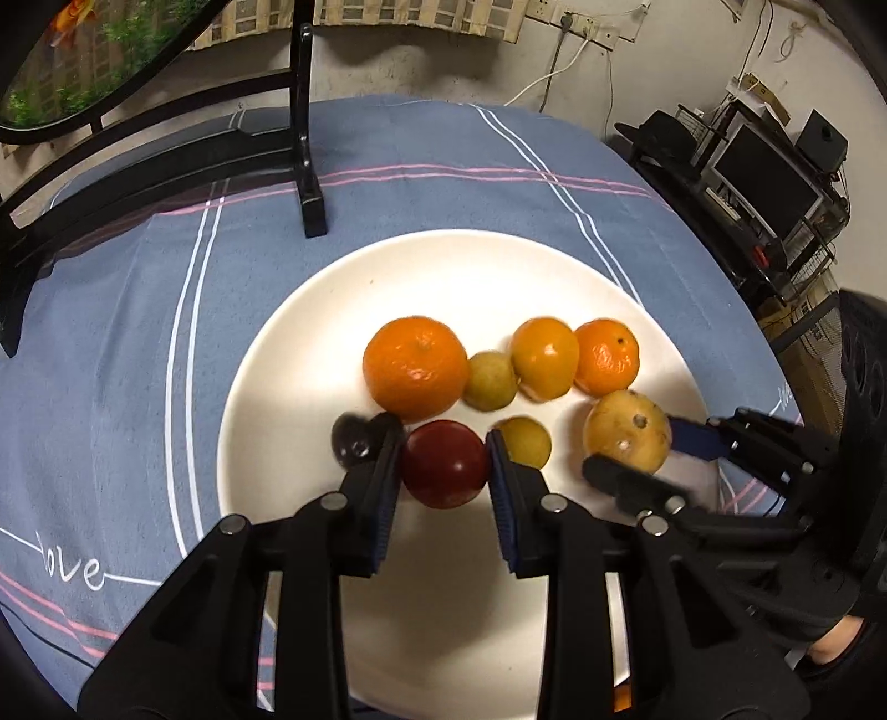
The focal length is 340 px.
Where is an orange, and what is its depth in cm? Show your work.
Position in the image: (414, 361)
Edges: (367, 385), (464, 349)
Span in pixels = sqrt((464 - 367)^2 + (385 - 349)^2) = 103 px
Actual span ≈ 4.3 cm
Distance = focal length * actual span / span in pixels = 340 * 4.3 / 103 = 14.2 cm
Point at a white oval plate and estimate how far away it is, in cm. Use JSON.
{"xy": [444, 636], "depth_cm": 10.8}
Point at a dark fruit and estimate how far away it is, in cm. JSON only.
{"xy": [444, 466], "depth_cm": 10.4}
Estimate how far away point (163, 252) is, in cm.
18.6
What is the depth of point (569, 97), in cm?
79.1
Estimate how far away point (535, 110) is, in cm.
80.1
